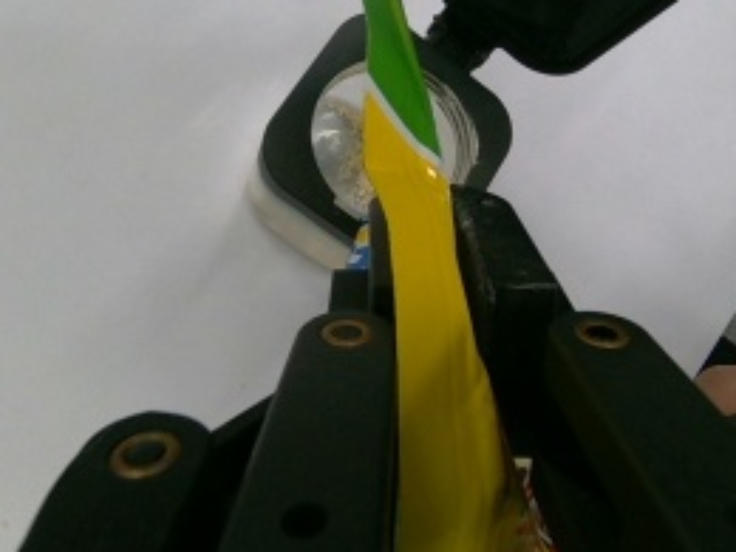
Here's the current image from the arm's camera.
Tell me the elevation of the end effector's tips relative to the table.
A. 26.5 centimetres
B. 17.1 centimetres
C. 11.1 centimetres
B.
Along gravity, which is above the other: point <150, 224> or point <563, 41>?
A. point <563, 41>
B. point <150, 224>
A.
